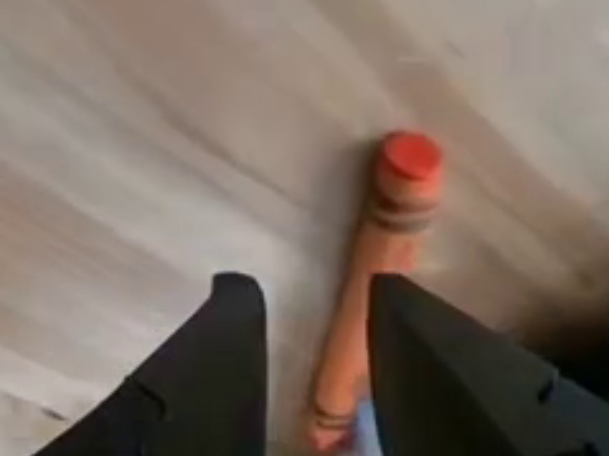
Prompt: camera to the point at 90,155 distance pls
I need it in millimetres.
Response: 107 mm

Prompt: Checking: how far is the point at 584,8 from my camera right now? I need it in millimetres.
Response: 106 mm

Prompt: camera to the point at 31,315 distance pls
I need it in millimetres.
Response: 132 mm

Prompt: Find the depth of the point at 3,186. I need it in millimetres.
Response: 108 mm

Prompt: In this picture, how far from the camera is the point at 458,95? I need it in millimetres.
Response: 113 mm

